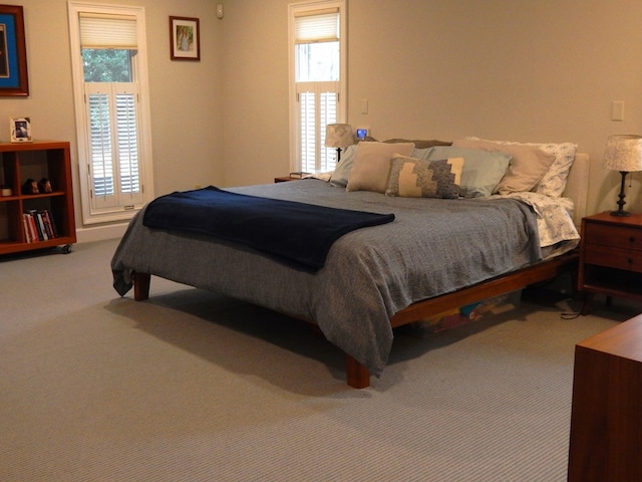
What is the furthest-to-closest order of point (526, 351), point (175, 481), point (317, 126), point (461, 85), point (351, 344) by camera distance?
point (317, 126)
point (461, 85)
point (526, 351)
point (351, 344)
point (175, 481)

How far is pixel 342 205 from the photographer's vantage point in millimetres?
4270

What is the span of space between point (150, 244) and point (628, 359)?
3.24 meters

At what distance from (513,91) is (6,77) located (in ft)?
12.8

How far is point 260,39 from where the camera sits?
6.77 m

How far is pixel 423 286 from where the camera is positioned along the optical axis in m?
3.45

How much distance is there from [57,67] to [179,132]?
4.30 ft

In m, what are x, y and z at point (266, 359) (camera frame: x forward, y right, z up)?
(3.61, -0.27, -0.59)

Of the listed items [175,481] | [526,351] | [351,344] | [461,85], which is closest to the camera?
[175,481]

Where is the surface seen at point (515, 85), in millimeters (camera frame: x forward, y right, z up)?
(4930, 1314, 1049)

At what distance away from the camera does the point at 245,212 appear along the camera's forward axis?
12.7ft

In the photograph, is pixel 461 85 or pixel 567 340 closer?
pixel 567 340

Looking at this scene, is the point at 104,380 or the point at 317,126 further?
the point at 317,126

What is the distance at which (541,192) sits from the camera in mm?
4562

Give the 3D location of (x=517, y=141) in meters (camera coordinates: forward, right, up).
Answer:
(4.95, 1.33, 0.68)

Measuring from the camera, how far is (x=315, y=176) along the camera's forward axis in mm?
5543

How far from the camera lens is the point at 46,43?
5977 mm

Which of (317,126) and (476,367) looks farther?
(317,126)

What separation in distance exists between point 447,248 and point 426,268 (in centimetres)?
21

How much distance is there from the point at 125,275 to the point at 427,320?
6.41 feet

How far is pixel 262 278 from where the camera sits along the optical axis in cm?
362

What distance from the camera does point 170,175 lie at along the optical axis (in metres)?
7.02

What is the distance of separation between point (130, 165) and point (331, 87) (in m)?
1.99
